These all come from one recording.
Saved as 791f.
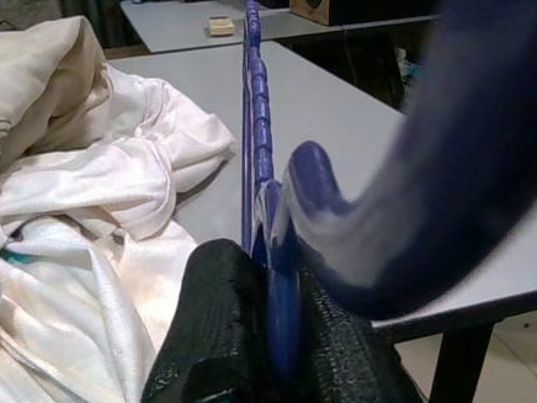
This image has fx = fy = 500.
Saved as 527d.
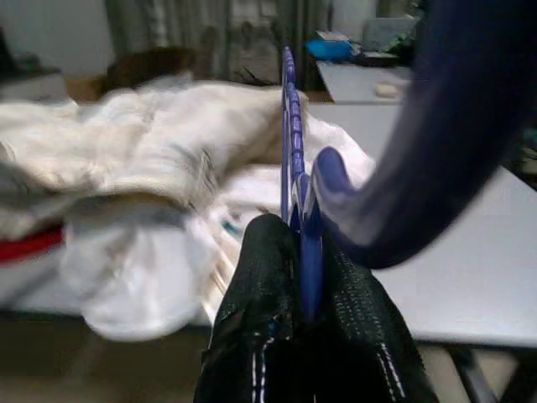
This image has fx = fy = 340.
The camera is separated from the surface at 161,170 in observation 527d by 27 centimeters.
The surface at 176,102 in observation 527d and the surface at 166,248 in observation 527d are 21 centimeters apart.
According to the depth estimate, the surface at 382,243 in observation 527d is 6 centimeters from the camera.
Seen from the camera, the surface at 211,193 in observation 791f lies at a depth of 40 centimeters.
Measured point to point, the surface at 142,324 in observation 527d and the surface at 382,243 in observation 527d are 24 centimeters apart.
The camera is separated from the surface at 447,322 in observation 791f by 28 centimeters.
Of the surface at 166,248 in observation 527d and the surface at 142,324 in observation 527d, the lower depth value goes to the surface at 142,324 in observation 527d.
